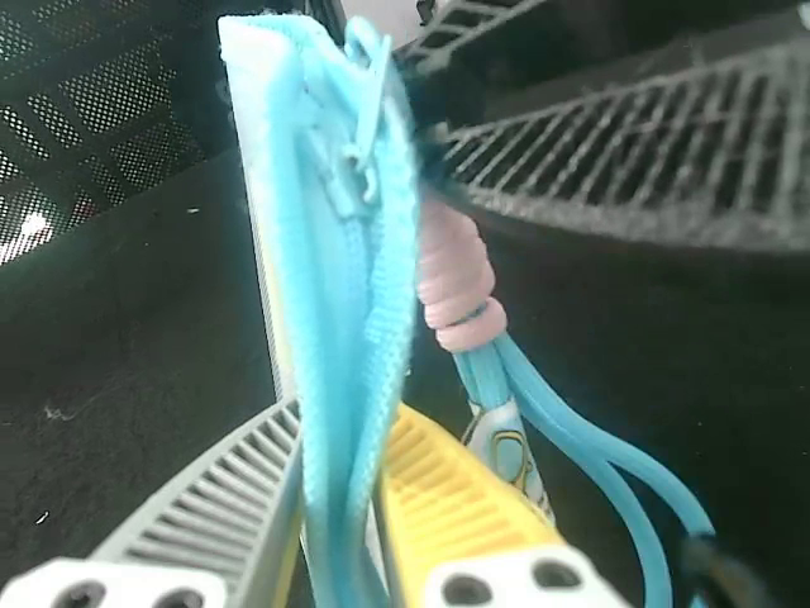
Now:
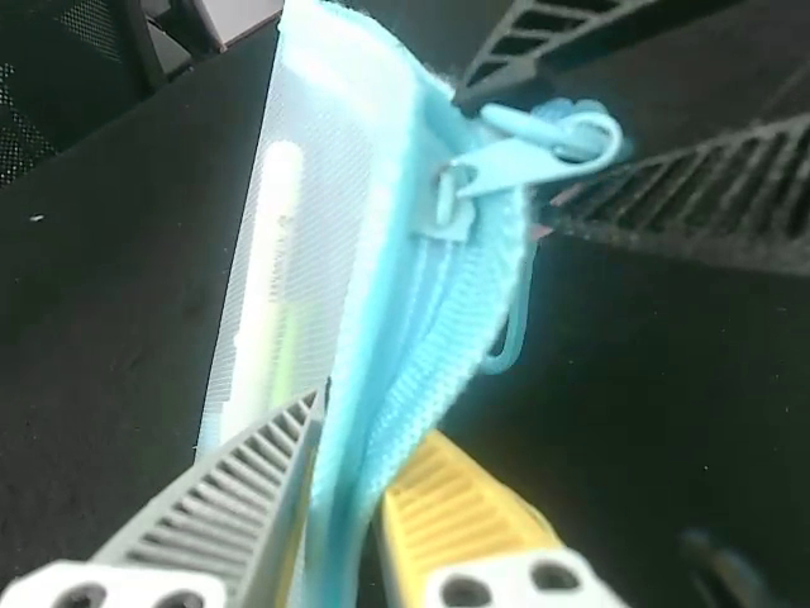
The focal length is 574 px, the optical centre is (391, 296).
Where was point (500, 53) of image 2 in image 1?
moved
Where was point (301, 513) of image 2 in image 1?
moved
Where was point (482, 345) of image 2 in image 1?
moved
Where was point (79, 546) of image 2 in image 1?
hidden
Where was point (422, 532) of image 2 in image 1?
moved
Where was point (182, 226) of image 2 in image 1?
hidden
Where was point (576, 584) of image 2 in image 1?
on the gripper
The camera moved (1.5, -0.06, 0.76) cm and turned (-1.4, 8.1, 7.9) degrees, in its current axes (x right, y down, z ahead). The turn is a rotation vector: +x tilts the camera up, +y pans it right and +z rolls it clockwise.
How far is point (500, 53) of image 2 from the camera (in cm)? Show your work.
In image 1: it moved, so can't triangulate
Depth by eye ≈ 11.1 cm
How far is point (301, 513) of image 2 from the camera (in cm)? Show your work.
In image 1: it moved, so can't triangulate
Depth by eye ≈ 10.9 cm
